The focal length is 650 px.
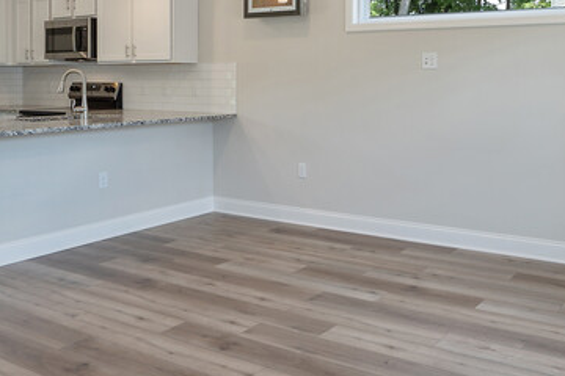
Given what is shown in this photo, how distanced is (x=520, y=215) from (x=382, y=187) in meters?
1.05

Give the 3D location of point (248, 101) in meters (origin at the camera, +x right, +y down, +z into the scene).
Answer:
(-0.26, -0.74, 5.48)

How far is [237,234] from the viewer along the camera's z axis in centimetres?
508

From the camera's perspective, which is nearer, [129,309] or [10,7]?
[129,309]

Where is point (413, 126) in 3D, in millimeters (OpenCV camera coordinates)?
(936, -441, 4521)

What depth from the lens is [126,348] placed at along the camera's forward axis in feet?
10.3

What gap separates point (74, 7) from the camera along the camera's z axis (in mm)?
6326

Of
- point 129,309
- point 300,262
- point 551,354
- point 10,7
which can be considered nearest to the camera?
point 551,354

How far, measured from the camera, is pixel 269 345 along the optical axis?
308 centimetres

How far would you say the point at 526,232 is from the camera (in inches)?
162

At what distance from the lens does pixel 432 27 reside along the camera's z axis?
14.1 feet

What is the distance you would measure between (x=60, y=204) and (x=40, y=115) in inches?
96.3

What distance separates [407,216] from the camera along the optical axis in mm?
4693

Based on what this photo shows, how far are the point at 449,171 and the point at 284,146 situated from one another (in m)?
1.45

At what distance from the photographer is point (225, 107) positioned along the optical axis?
222 inches

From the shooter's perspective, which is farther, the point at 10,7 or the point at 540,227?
the point at 10,7

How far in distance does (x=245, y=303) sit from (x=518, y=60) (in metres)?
2.22

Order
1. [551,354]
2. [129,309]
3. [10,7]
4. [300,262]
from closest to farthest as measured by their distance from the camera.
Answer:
[551,354], [129,309], [300,262], [10,7]

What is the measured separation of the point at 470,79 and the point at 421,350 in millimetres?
1993

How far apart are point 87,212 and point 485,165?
2845 mm

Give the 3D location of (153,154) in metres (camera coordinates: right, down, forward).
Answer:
(-0.99, -0.30, 5.40)

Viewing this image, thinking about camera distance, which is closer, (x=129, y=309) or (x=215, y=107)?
(x=129, y=309)

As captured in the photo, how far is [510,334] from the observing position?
3.04m
